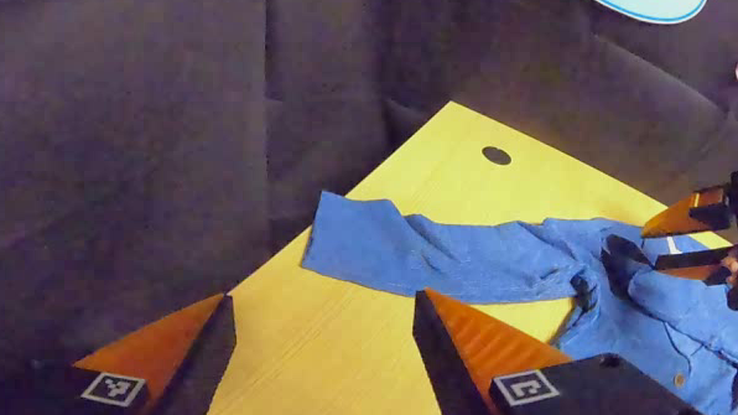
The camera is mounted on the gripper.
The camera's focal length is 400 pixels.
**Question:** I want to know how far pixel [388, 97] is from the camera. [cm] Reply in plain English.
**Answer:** The photo places pixel [388, 97] at a depth of 83.0 centimetres.

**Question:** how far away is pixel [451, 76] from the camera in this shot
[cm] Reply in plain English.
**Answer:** Pixel [451, 76] is at a depth of 73.2 centimetres.

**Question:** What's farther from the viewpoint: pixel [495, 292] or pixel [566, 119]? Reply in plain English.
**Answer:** Between pixel [566, 119] and pixel [495, 292], the one that lies farther from the camera is pixel [566, 119].

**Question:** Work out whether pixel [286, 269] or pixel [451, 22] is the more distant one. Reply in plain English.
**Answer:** Given pixel [286, 269] and pixel [451, 22], the farther one from the lens is pixel [451, 22].

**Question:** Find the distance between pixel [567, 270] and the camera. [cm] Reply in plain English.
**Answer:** Pixel [567, 270] lies at roughly 45.6 centimetres from the camera.

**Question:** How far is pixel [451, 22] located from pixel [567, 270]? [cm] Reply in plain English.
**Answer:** The distance separating pixel [451, 22] and pixel [567, 270] is roughly 52.5 centimetres.

